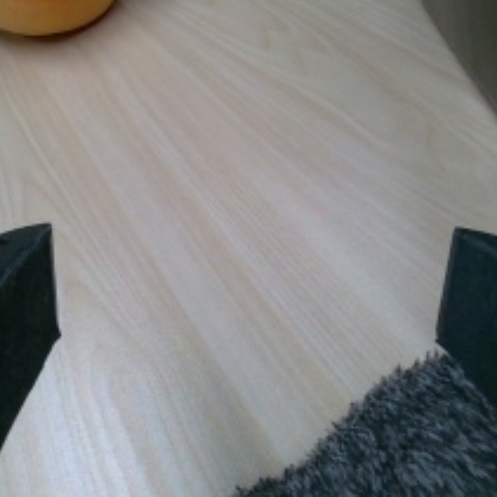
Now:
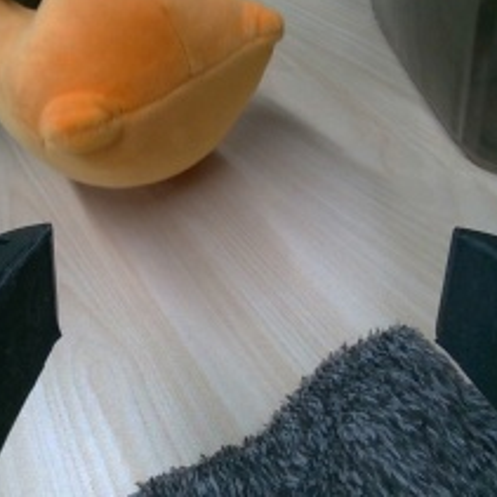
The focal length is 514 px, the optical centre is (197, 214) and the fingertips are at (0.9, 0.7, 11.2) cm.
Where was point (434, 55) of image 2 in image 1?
[492, 35]
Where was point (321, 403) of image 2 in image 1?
[373, 436]
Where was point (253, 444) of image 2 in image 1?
[294, 476]
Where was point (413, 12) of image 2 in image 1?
out of view
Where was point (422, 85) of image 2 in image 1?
[473, 69]
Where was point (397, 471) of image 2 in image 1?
out of view
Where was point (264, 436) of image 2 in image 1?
[307, 468]
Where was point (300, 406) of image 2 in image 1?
[349, 436]
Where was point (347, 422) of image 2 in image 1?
[407, 463]
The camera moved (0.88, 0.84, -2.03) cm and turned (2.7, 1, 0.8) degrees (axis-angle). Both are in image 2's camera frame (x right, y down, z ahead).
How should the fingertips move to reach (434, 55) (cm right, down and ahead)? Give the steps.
Same point in image 1: (492, 35)
Lens distortion: small
Without the rotation = (492, 35) rotated by (-2.7, -1, -0.8) degrees = (474, 59)
Disparity in x = 474 − 434 = 40 px
Pixels from centre = 474 − 197 = 277 px
Depth = (focal length × move right − pixels from centre × move ahead) / disparity = (514 × 0.88 − 277 × (-2.03)) / 40 = (452.32 − (-562.31)) / 40 = 1014.63 / 40 = 25.4 cm
Right of the camera = (x − centre x) × depth / focal length = (434 − 197) × 25.4 / 514 = 11.7 cm
Down from the camera = (y − centre y) × depth / focal length = (55 − 214) × 25.4 / 514 = -7.9 cm
From the fingertips = (right, down, depth) − fingertips = (11.7, -7.9, 25.4) − (0.9, 0.7, 11.2) = (10.8, -8.6, 14.2) cm
Between the fingers? no
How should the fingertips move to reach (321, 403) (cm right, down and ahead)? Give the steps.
Same point in image 1: (373, 436)
Lens distortion: small
Without the rotation = (373, 436) rotated by (-2.7, -1, -0.8) degrees = (370, 461)
Disparity in y = 461 − 403 = 58 px
Pixels from centre = 461 − 214 = 247 px
Depth = (focal length × move down − pixels from centre × move ahead) / disparity = (514 × 0.84 − 247 × (-2.03)) / 58 = (431.76 − (-501.41)) / 58 = 933.17 / 58 = 16.1 cm
Right of the camera = (x − centre x) × depth / focal length = (321 − 197) × 16.1 / 514 = 3.9 cm
Down from the camera = (y − centre y) × depth / focal length = (403 − 214) × 16.1 / 514 = 5.9 cm
From the fingertips = (right, down, depth) − fingertips = (3.9, 5.9, 16.1) − (0.9, 0.7, 11.2) = (3.0, 5.2, 4.9) cm
Between the fingers? no
